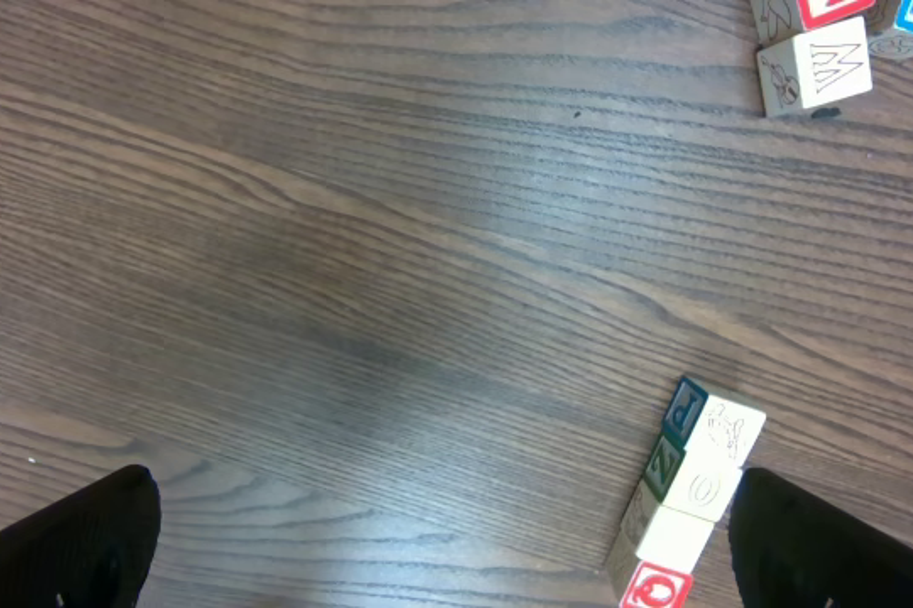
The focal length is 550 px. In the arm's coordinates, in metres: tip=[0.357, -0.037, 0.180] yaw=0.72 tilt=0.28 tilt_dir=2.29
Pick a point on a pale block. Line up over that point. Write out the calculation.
Pale block: at (815, 66)
Going straight down, the gripper lands at: (434, 308)
Error right in the image ≈ 0.158 m
Error up in the image ≈ 0.112 m
Image right, in the arm's axes = (cos(yaw), sin(yaw)) = (cos(0.72), sin(0.72)) = (0.752, 0.659)
Image up, in the arm's axes = (-sin(yaw), cos(yaw)) = (-0.659, 0.752)
Move = error right * image right + error up * image up = 0.158 * (0.752, 0.659) + 0.112 * (-0.659, 0.752) = (0.045, 0.188) m
New position = tip + move = (0.357, -0.037) + (0.045, 0.188) = (0.402, 0.151) m
Length of the move = sqrt(0.045^2 + 0.188^2) = 0.193 m
Lined up already (within 0.02 m)? 0.193 >= 0.02, so no
